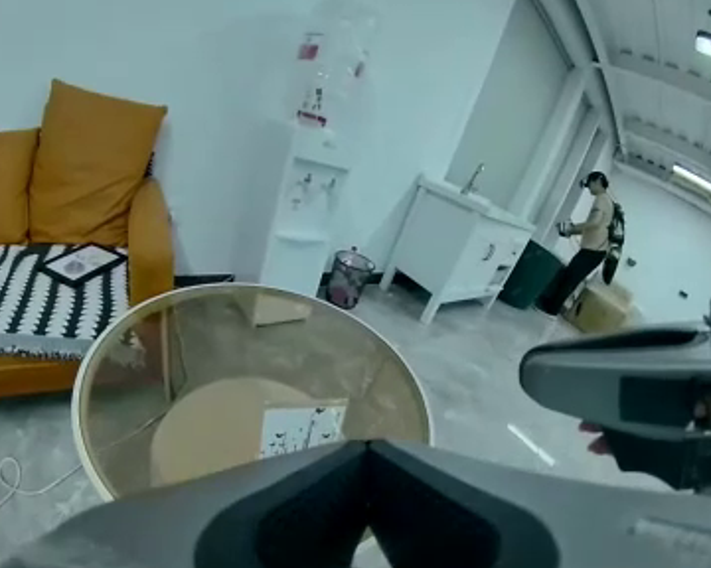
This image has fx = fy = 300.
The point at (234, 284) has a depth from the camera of sixty-six centimetres.
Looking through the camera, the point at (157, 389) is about sixty centimetres away.
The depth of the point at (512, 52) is one hundred sixty-three centimetres.
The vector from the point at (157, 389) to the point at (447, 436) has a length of ninety-six centimetres.
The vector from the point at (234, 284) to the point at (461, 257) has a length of one hundred twenty-one centimetres.
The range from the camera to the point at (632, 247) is three hundred sixty-two centimetres.
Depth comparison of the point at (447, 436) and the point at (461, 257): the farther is the point at (461, 257).
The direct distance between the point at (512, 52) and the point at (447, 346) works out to two hundred five centimetres.
